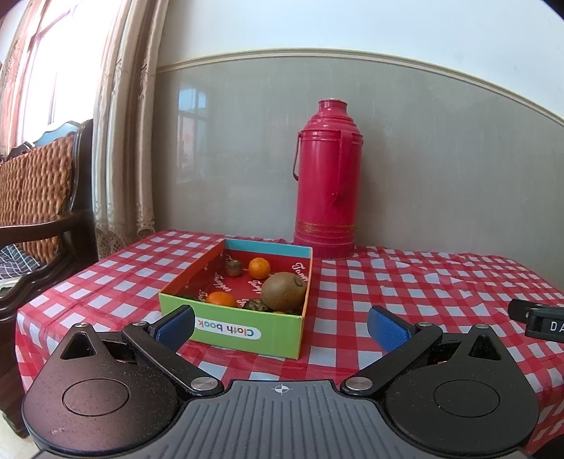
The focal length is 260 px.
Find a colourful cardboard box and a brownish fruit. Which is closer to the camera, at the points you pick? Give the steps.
Colourful cardboard box: at (269, 333), depth ≈ 25.7 cm
Brownish fruit: at (282, 292), depth ≈ 29.6 cm
Compare the depths: 25.7 < 29.6
Answer: colourful cardboard box
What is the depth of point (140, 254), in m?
0.531
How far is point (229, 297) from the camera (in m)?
0.324
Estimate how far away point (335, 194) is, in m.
0.519
